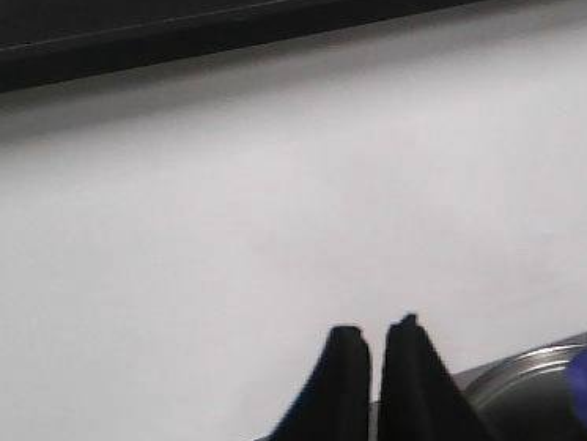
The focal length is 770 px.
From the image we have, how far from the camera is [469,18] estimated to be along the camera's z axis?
0.490m

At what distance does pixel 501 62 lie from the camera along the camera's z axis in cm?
50.6

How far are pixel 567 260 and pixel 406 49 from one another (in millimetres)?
216

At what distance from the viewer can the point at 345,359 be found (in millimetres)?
98

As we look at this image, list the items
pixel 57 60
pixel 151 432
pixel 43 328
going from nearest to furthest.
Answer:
pixel 57 60 < pixel 43 328 < pixel 151 432

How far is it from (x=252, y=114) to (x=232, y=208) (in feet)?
0.206

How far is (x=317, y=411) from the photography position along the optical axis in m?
0.087

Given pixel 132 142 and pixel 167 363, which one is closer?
pixel 132 142

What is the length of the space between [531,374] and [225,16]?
23.2 cm

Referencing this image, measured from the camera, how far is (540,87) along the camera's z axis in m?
0.519

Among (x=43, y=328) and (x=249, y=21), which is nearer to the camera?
(x=249, y=21)

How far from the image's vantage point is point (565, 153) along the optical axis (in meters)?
0.544

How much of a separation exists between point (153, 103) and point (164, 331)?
0.153m

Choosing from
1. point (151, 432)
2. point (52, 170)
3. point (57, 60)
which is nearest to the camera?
point (57, 60)

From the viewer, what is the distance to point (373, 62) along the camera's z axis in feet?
1.597

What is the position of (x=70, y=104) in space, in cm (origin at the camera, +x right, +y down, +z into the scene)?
(-12.6, -6.6, 45.6)

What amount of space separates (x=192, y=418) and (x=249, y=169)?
0.603 feet

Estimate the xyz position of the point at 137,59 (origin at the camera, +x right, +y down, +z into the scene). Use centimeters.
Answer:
(-7.7, -8.1, 39.5)

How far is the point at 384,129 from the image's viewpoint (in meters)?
0.506

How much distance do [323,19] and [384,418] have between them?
337 millimetres

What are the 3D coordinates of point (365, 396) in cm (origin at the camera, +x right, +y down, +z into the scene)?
(0.8, 2.0, 9.1)

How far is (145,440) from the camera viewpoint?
1.826 feet
